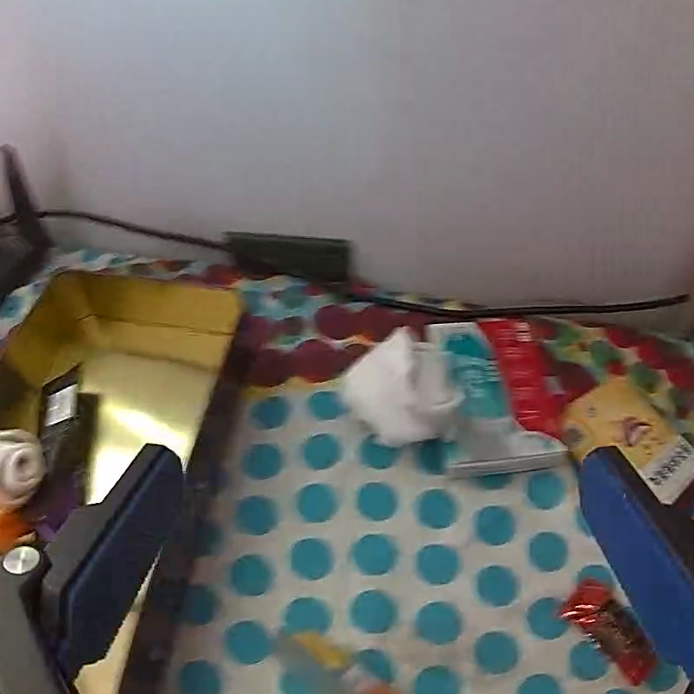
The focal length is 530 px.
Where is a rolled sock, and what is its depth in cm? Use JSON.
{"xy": [4, 465], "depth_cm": 23.2}
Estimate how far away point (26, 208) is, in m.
0.383
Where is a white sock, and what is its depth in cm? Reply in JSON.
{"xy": [402, 396], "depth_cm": 29.5}
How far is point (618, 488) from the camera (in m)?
0.091
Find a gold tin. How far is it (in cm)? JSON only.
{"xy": [130, 340], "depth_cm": 36.3}
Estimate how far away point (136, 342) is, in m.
0.362
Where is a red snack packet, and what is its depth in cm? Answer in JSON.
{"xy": [609, 629], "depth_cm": 22.5}
